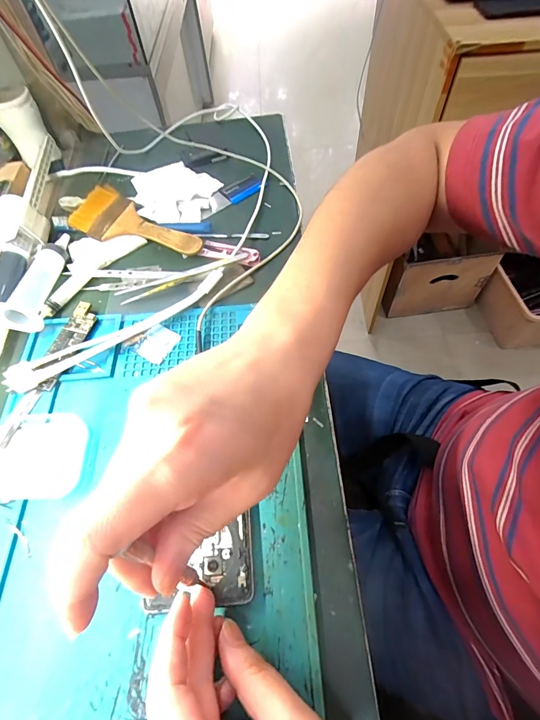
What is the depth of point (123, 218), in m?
0.389
